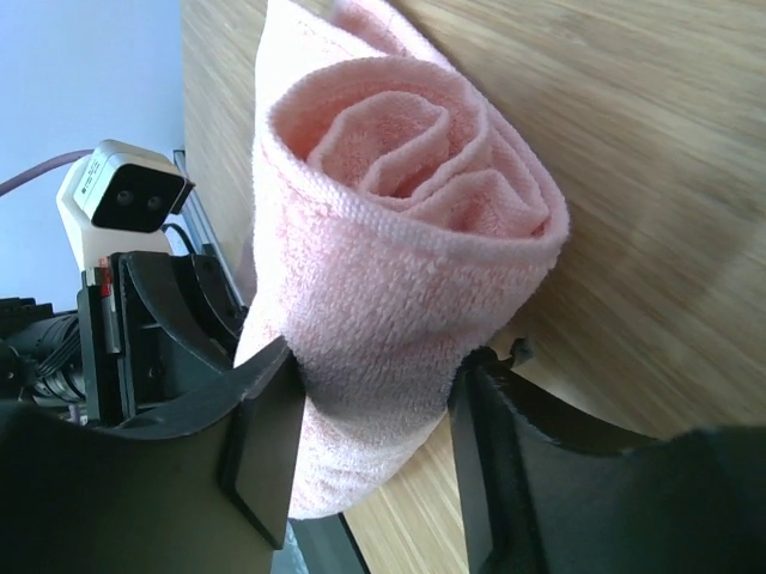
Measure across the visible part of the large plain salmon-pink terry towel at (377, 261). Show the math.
Physical span ≈ 7.0 cm
Endpoints: (253, 253), (547, 272)
Span in the image = sqrt((547 - 253)^2 + (272 - 253)^2) = 295 px
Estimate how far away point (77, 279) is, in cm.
70.2
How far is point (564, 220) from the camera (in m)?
0.107
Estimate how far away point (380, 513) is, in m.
0.249
